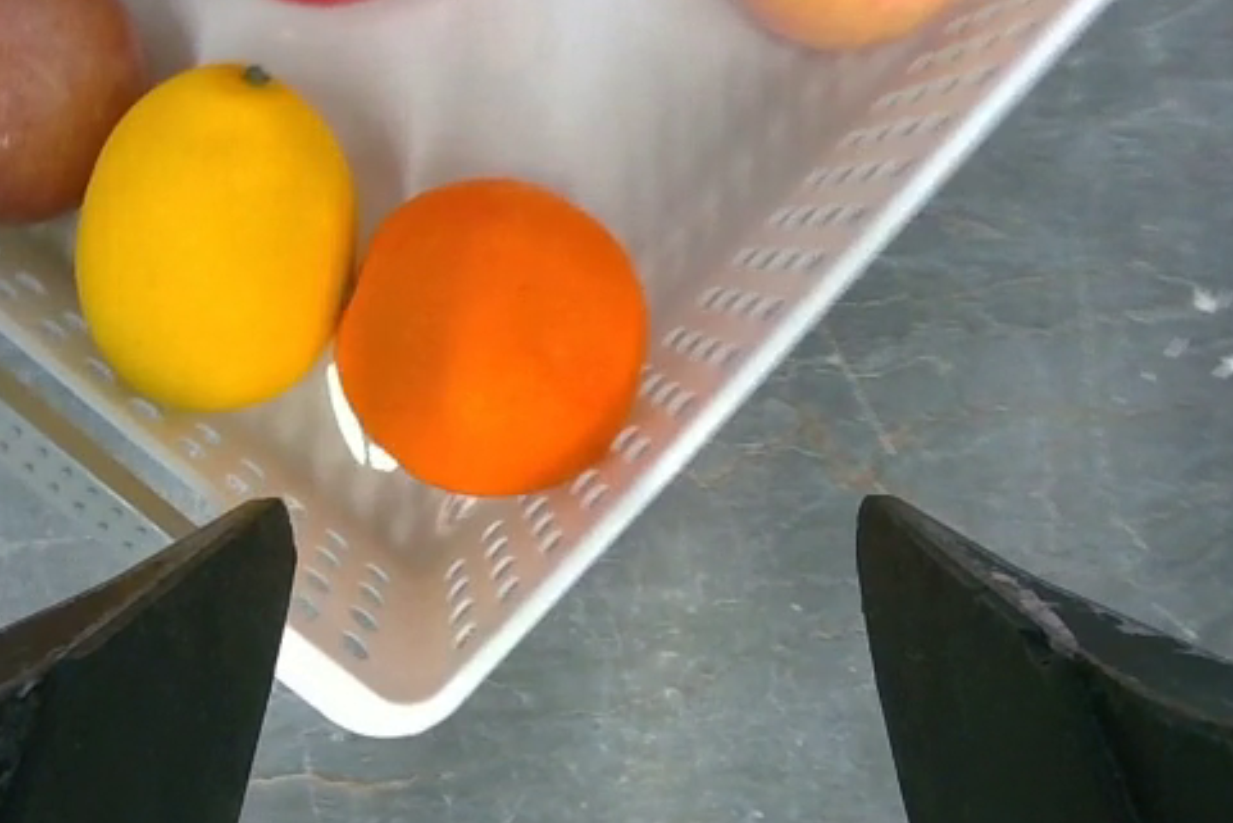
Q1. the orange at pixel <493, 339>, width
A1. about 6.7 cm

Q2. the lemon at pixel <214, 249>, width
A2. about 5.8 cm

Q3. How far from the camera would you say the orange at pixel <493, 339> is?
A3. about 21.5 cm

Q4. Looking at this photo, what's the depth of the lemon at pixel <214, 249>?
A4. about 21.4 cm

